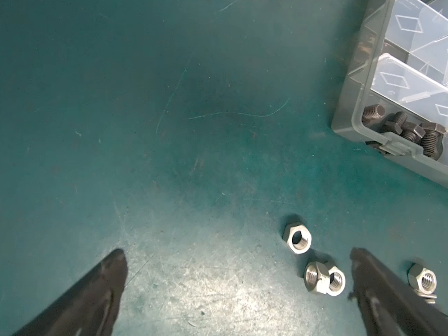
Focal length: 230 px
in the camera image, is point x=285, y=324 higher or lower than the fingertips Lower
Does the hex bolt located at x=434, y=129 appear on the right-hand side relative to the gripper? Yes
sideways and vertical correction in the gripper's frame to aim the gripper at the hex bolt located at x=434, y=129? Right 217 mm, then down 21 mm
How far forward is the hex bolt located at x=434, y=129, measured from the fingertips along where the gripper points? 163 mm
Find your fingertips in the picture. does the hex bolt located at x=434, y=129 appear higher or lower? Higher
